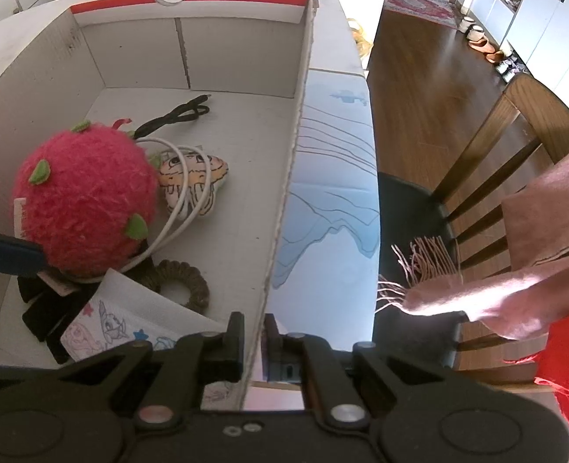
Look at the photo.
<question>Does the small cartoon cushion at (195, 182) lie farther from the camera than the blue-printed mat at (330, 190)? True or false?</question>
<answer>false</answer>
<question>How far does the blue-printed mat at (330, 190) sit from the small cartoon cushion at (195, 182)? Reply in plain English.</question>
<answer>That's roughly 106 mm.</answer>
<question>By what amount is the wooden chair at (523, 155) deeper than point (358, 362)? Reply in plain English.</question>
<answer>337 mm behind.</answer>
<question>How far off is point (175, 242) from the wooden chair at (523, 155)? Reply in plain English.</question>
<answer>Estimated: 528 mm.</answer>
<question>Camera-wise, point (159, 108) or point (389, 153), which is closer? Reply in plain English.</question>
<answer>Point (159, 108) is closer.</answer>
